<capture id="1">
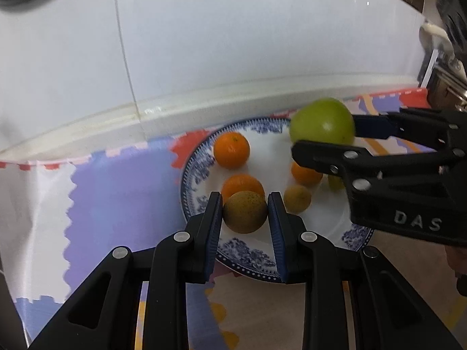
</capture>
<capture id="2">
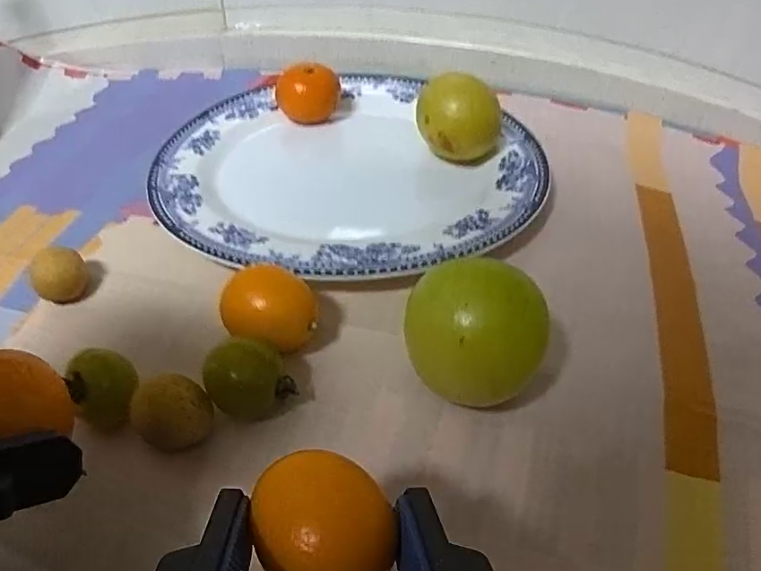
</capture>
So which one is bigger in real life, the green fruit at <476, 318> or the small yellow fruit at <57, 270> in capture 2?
the green fruit
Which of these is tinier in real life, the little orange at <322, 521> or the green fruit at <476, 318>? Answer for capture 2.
the little orange
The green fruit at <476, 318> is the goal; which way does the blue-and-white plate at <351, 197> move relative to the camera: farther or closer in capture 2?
closer
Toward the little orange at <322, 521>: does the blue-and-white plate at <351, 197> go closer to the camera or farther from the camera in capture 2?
closer
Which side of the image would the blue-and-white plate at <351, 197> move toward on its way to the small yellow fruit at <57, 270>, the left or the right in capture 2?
left
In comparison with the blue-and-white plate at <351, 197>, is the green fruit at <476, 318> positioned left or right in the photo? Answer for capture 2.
right
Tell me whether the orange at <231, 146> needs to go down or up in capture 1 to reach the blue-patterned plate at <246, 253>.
down
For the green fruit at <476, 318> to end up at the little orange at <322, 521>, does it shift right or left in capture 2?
left
